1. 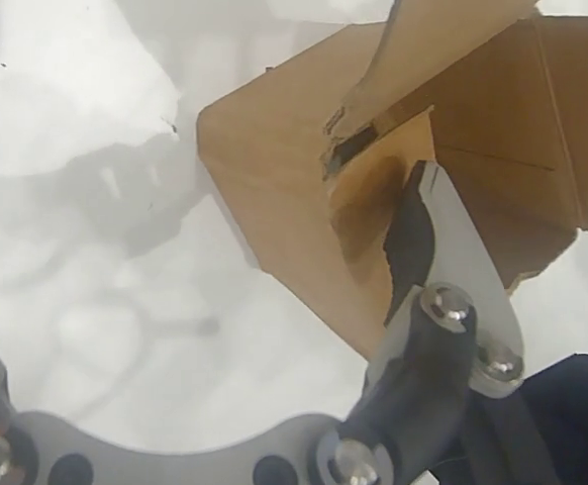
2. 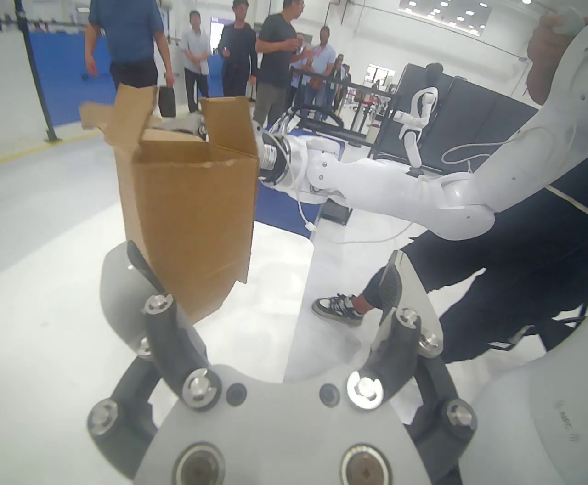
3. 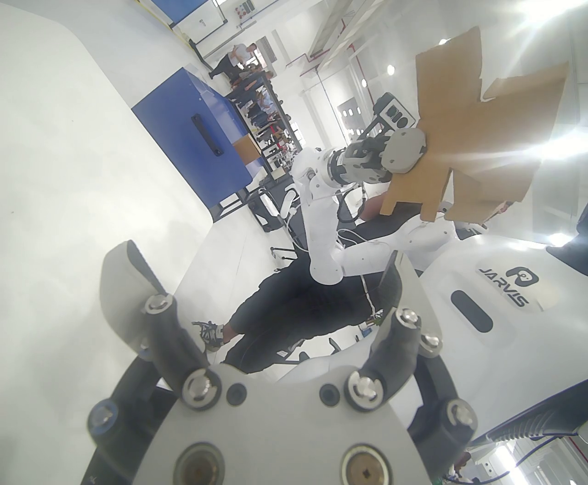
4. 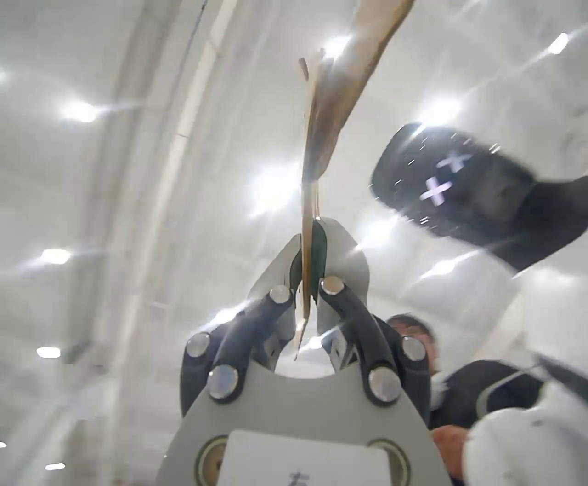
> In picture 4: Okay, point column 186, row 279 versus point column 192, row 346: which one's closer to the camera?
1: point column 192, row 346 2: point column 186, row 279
1
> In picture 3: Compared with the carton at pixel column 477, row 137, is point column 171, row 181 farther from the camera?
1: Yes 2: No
1
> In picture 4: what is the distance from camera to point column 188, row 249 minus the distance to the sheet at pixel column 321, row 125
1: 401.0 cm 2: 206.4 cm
1
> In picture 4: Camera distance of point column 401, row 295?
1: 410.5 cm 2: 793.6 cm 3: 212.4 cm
1
